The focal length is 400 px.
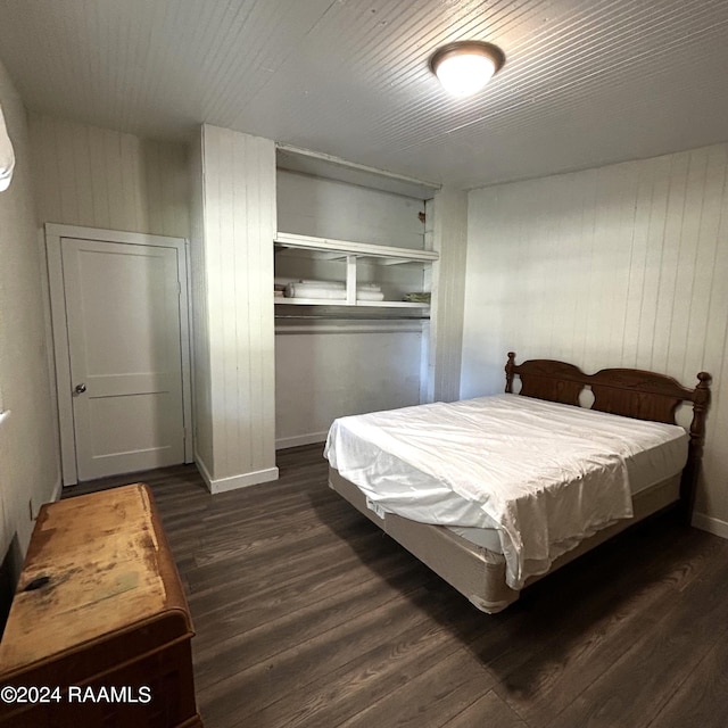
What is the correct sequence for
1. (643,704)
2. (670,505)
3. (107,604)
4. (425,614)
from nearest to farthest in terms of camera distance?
(107,604) < (643,704) < (425,614) < (670,505)

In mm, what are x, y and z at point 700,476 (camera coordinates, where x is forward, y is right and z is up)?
(2869, 2402, -801)

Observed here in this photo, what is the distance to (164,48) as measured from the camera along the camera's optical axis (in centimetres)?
199

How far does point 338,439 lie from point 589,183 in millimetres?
2984

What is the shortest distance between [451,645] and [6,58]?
3.70 metres

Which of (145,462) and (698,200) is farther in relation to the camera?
(145,462)

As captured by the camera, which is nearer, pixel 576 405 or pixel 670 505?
pixel 670 505

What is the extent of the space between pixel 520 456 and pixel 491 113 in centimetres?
212

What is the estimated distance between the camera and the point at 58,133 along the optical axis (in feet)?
9.62

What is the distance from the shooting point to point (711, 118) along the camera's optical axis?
7.95 feet

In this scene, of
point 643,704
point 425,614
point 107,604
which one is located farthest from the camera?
point 425,614

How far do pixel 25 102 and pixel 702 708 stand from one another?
4.79 metres

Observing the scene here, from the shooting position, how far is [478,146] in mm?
3088

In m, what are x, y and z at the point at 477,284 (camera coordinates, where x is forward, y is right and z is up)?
(4.40, 1.24, 0.87)

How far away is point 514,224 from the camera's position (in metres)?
3.99

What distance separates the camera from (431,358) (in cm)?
442

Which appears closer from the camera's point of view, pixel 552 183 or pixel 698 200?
pixel 698 200

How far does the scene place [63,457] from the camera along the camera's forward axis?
3205 mm

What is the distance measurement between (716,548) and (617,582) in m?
0.94

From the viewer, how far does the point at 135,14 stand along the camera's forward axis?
176cm

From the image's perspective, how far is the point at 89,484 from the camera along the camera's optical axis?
10.8 ft

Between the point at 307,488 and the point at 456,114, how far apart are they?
2922 millimetres

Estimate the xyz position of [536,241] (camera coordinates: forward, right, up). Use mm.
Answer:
(3822, 1641, 1164)
